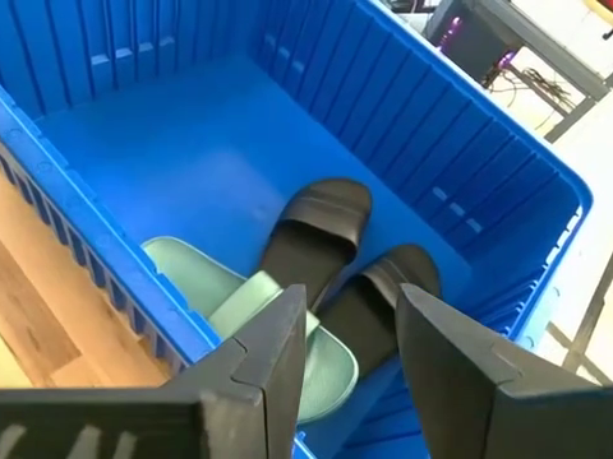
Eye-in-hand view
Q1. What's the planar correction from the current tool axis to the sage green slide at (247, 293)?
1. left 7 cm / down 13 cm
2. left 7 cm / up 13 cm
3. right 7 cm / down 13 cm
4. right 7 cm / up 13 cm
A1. 1

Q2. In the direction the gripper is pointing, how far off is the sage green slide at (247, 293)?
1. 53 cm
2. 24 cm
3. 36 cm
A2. 2

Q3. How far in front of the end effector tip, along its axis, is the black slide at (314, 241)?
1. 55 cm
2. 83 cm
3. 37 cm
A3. 3

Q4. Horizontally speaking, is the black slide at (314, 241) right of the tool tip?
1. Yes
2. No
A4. 2

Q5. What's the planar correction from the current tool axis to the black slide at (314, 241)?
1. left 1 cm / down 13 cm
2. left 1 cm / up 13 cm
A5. 1

